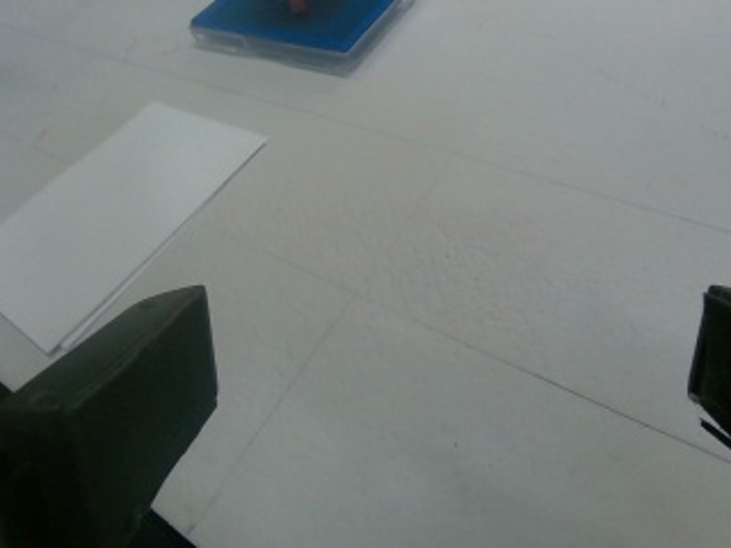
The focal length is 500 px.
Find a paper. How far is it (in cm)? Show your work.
Pixel: (110, 224)
Endpoints: (0, 314), (197, 117)
Span in the image = √((197 - 0)² + (314 - 117)²) = 279 px
True span ≈ 15.0 cm
Distance from the camera = focal length · true span / span in the image = 500 · 15.0 / 279 = 26.9 cm
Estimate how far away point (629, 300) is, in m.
0.195
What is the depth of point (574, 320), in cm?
19.4
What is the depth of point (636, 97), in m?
0.259
